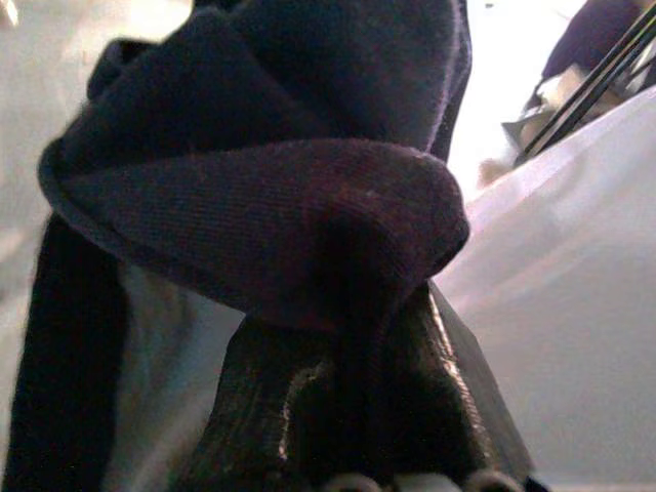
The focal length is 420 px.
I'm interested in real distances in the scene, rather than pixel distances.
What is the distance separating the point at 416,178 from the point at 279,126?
0.93 inches

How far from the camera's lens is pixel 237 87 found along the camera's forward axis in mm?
67

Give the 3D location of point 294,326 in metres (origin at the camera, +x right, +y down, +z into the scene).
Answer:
(-0.005, 0.013, 0.061)

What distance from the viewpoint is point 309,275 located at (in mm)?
60

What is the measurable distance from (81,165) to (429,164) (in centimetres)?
5.6

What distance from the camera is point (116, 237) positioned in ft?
0.20

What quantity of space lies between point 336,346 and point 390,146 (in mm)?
31

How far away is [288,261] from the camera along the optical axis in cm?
5.8

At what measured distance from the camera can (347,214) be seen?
0.06 m

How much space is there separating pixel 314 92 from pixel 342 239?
0.089 feet

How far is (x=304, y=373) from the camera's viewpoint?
0.185ft

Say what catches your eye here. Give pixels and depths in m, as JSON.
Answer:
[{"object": "dark cloth", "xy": [265, 174], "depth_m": 0.058}]

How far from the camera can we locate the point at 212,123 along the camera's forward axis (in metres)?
0.07

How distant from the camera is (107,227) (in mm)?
62

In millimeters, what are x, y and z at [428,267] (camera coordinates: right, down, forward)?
(15, 4, 64)
